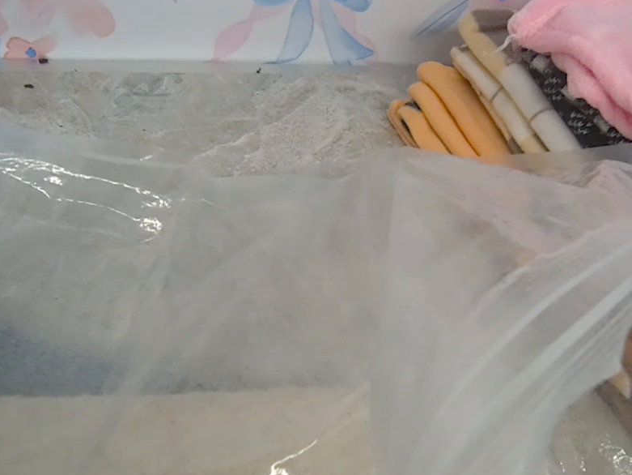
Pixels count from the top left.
range to point [337, 147] (cm): 51.8
farther from camera (point [173, 295] vs point [564, 0]): point [564, 0]
measured depth of point [10, 293] (cm): 35.7
closer to viewer point [88, 236] vs point [203, 67]: point [88, 236]
depth reading for point [416, 106] (cm): 54.3
